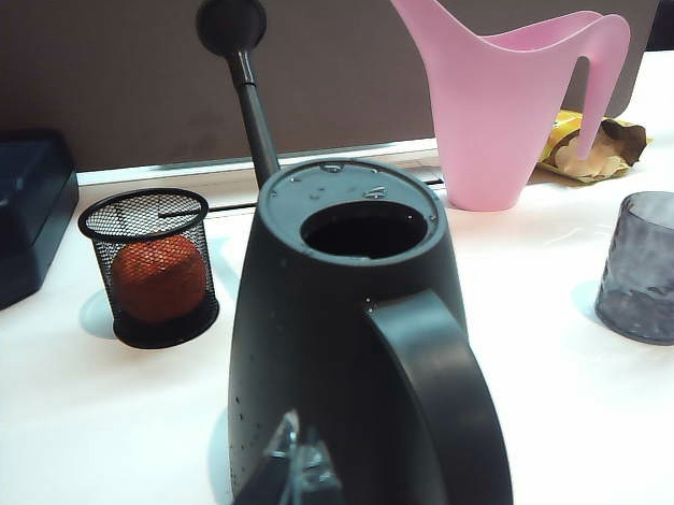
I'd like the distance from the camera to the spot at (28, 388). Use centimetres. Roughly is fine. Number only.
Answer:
35
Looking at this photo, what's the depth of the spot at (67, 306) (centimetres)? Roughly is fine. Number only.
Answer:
43
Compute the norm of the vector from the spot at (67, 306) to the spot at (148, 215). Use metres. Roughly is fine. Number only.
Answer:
0.11
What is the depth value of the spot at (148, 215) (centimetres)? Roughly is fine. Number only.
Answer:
41
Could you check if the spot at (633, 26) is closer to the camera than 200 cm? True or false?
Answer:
true
